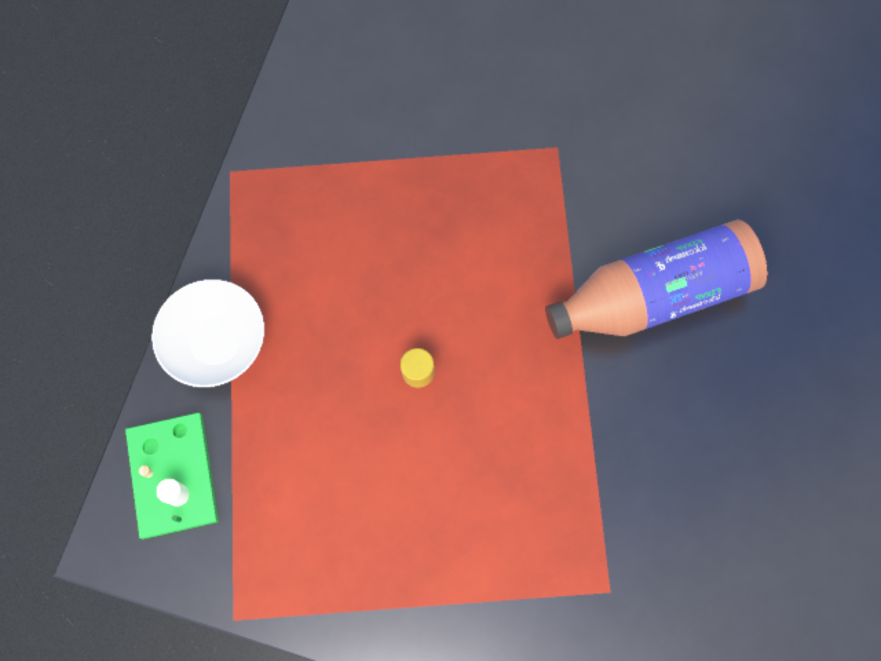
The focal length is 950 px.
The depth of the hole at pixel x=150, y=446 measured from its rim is 0.5 cm.
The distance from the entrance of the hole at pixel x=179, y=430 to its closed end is 0.9 cm.
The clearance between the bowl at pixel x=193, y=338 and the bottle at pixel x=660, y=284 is 24.2 cm.
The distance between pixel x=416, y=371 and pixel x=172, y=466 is 22.0 cm.
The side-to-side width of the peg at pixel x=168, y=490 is 1.9 cm.
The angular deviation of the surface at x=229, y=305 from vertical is 51°.
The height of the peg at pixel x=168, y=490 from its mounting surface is 2.7 cm.
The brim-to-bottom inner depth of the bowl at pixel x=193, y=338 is 2.4 cm.
